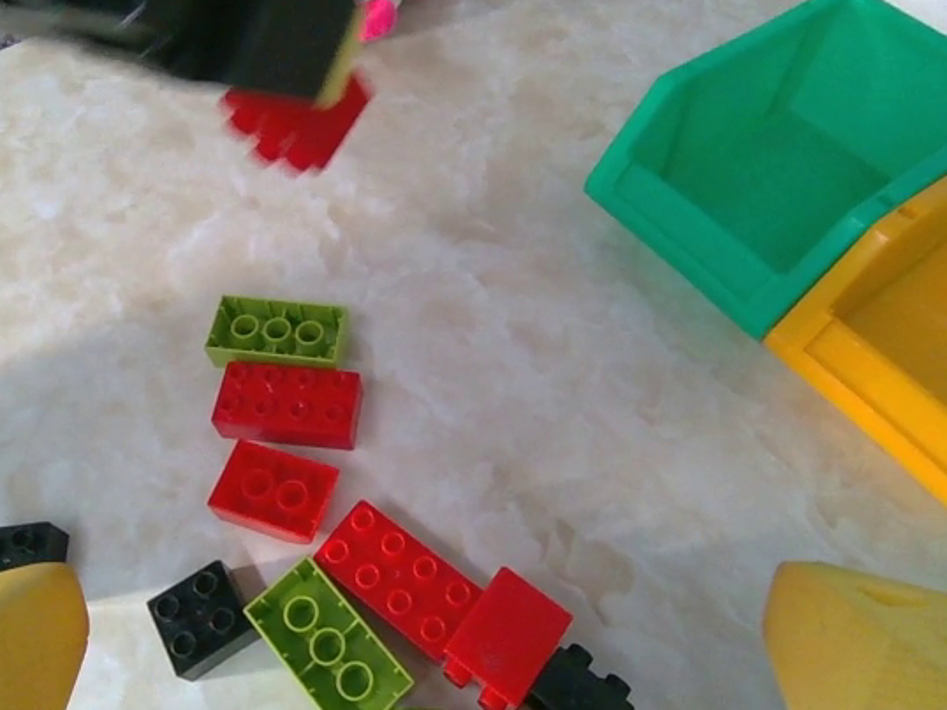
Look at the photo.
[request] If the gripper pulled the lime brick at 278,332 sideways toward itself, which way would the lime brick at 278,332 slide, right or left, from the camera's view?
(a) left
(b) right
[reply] b
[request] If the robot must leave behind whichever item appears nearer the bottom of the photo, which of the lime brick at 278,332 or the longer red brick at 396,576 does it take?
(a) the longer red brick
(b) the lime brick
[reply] b
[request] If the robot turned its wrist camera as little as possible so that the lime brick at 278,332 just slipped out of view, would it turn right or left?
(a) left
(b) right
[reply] b
